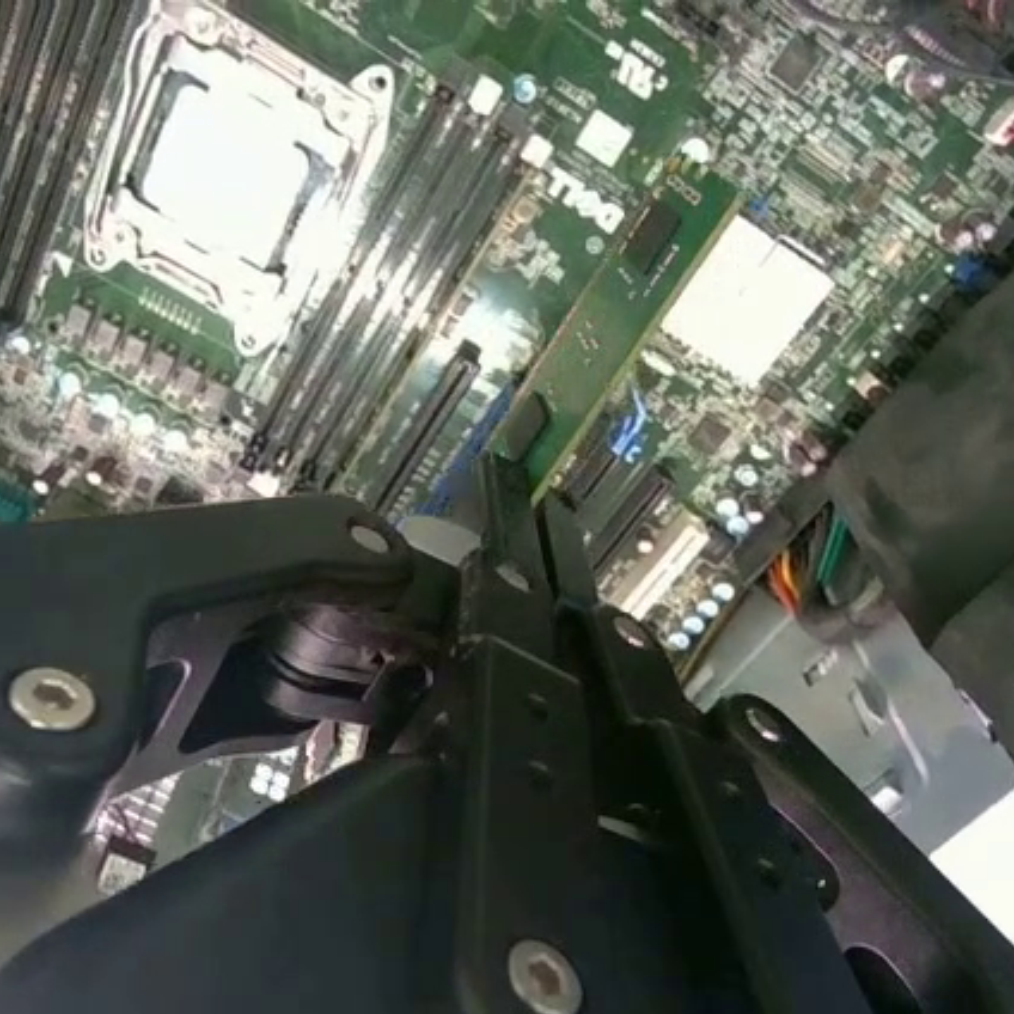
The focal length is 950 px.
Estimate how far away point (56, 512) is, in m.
0.35
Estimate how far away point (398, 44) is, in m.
0.28
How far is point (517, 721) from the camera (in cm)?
9.0
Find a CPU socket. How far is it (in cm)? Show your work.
Position in the image: (242, 154)
Edge pixels: (108, 138), (354, 224)
Span in pixels = √((354 - 108)² + (224 - 138)²) = 261 px
True span ≈ 8.0 cm
Distance = focal length · true span / span in pixels = 950 · 8.0 / 261 = 29.1 cm
